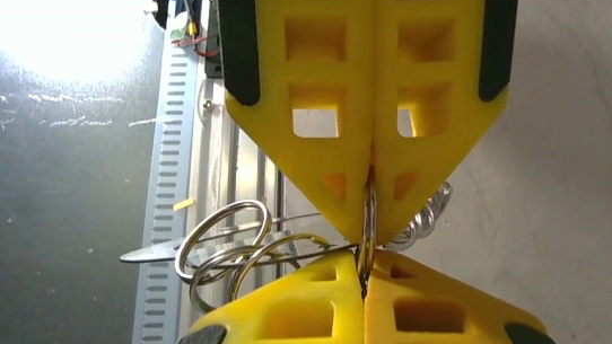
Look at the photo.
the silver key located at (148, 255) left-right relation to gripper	left
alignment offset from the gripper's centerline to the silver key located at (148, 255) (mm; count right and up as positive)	(-204, -243)
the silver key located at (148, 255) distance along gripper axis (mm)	253
